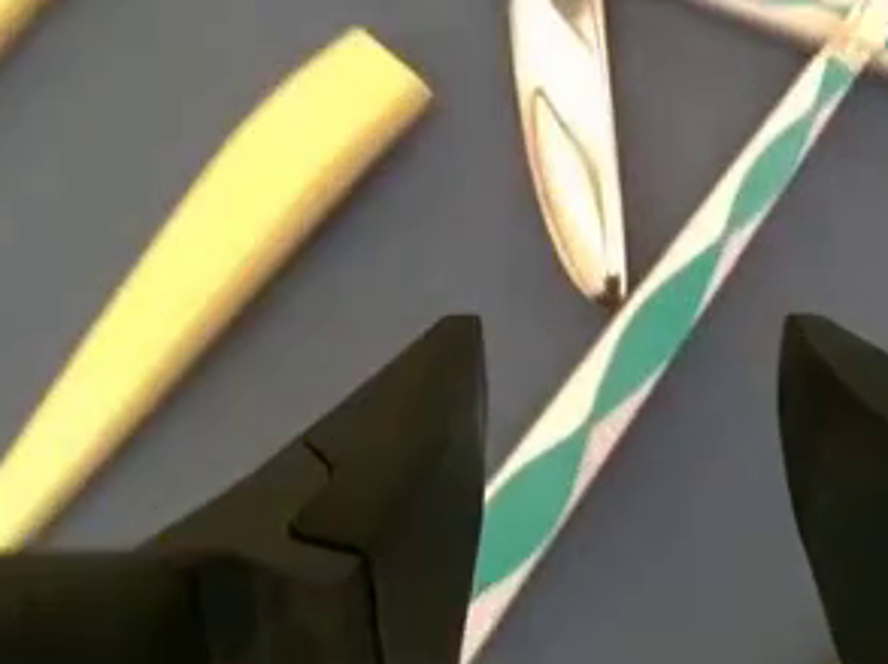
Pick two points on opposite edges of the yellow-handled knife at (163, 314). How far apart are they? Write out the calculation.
Actual size ≈ 1.8 cm
Opposite edges: (125, 279), (201, 349)
Size in pixels = √((201 − 125)² + (349 − 279)²) = 103 px
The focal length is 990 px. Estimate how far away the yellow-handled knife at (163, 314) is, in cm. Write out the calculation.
Depth = focal length × actual size / size in pixels = 990 × 1.8 / 103 = 17.3 cm
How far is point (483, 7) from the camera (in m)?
0.173
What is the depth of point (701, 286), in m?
0.155
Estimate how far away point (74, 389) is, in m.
0.166
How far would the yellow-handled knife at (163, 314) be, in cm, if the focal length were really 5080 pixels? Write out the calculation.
Depth = focal length × actual size / size in pixels = 5080 × 1.8 / 103 = 88.8 cm
